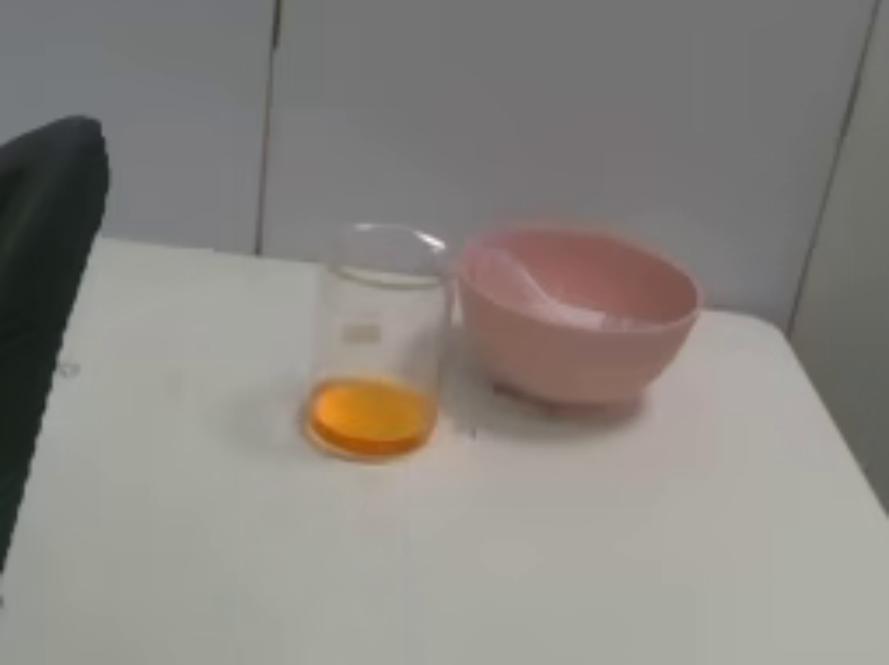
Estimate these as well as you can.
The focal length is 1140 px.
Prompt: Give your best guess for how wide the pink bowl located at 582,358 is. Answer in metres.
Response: My estimate is 0.145 metres.

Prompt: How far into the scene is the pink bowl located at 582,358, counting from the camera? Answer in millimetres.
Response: Roughly 634 millimetres.

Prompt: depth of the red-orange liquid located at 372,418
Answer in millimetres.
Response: That's 620 millimetres.

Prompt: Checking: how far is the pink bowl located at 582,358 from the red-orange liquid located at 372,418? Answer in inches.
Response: approx 4.8 inches

